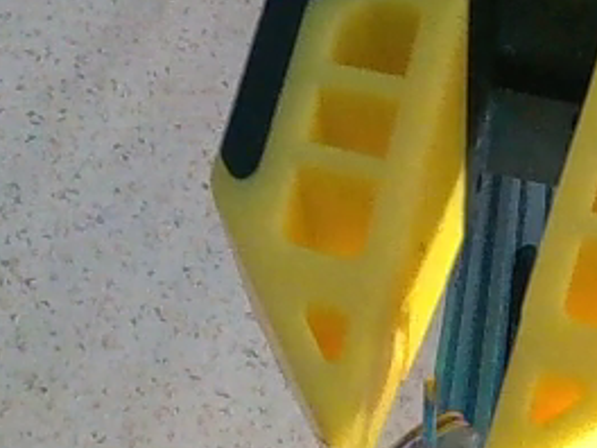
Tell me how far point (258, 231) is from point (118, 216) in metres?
0.249

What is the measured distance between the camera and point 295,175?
0.110 m

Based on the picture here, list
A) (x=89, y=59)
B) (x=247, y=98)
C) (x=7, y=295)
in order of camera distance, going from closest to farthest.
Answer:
(x=247, y=98) < (x=7, y=295) < (x=89, y=59)

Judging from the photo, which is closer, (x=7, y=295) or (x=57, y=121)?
(x=7, y=295)

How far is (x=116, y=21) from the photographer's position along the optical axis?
400 mm

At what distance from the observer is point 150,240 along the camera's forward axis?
1.161ft

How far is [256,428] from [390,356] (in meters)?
0.251

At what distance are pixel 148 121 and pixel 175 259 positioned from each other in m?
0.065

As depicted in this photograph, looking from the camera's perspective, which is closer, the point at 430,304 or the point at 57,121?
the point at 430,304

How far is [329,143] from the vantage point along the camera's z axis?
0.117 metres

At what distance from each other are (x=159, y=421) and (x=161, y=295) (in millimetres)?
51

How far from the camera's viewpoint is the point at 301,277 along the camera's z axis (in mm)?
106

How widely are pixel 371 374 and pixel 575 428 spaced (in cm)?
2.4

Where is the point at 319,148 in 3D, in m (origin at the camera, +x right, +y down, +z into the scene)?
(0.003, -0.009, 0.110)

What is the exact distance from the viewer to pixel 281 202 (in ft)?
0.358

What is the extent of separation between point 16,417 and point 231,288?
11.4cm

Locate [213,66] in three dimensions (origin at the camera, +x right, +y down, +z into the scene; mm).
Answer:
(-40, -76, 436)

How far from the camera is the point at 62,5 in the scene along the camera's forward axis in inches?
15.02

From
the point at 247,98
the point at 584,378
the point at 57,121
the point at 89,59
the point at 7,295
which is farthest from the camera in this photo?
the point at 89,59

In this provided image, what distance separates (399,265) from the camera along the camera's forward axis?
10.4 centimetres

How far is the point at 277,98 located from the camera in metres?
0.114

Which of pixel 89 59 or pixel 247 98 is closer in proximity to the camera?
pixel 247 98

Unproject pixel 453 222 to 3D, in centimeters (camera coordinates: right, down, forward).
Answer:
(2.4, 0.0, 13.4)
